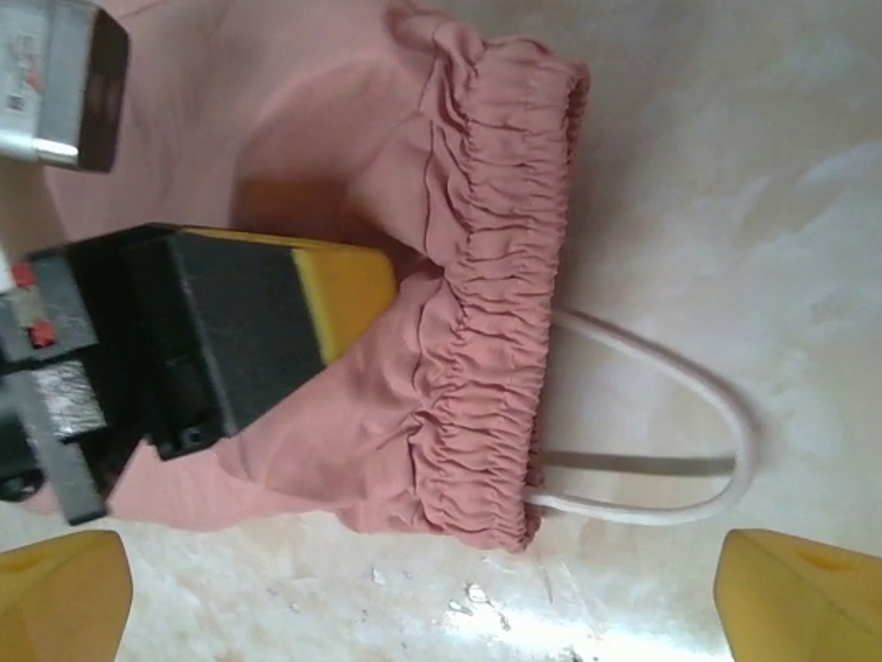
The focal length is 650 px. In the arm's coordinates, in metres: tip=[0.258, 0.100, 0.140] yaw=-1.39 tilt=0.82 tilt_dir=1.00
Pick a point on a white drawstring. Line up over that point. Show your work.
White drawstring: at (593, 328)
Spot straight below the gripper: (682, 459)
Error right in the picture ~ -0.026 m
Error up in the picture ~ 0.040 m
Picture right, in the arm's axes = (cos(yaw), sin(yaw)) = (cos(-1.39), sin(-1.39)) = (0.180, -0.984)
Picture up, in the arm's axes = (-sin(yaw), cos(yaw)) = (0.984, 0.180)
Move = error right * picture right + error up * picture up = -0.026 * (0.180, -0.984) + 0.040 * (0.984, 0.180) = (0.035, 0.033) m
New position = tip + move = (0.258, 0.100) + (0.035, 0.033) = (0.293, 0.133) m
Distance to move = sqrt(0.035**2 + 0.033**2) = 0.048 m
Lined up before the move (within 0.02 m)? 0.048 >= 0.02, so no
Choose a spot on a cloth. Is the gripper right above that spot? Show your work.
Cloth: at (338, 63)
Spot straight below the gripper: (682, 459)
Error right in the picture ~ -0.077 m
Error up in the picture ~ 0.120 m
Picture right, in the arm's axes = (cos(yaw), sin(yaw)) = (cos(-1.39), sin(-1.39)) = (0.180, -0.984)
Picture up, in the arm's axes = (-sin(yaw), cos(yaw)) = (0.984, 0.180)
Move = error right * picture right + error up * picture up = -0.077 * (0.180, -0.984) + 0.120 * (0.984, 0.180) = (0.104, 0.097) m
New position = tip + move = (0.258, 0.100) + (0.104, 0.097) = (0.362, 0.197) m
Distance to move = sqrt(0.104**2 + 0.097**2) = 0.142 m
Lined up (within 0.02 m)? 0.142 >= 0.02, so no
